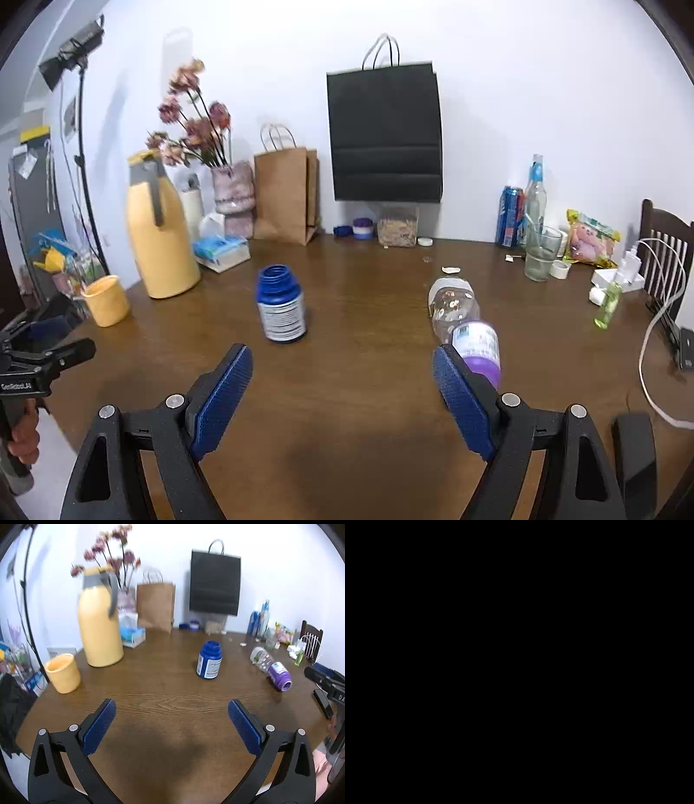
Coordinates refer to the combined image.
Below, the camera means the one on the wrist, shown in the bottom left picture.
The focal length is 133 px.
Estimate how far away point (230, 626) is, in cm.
76.4
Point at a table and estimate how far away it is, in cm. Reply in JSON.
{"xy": [172, 675], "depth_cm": 37.1}
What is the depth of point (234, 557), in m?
0.434
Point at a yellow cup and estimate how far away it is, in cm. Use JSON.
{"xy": [63, 672], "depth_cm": 24.7}
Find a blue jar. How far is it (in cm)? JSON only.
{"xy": [209, 662], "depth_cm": 33.0}
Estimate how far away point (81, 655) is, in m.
0.441
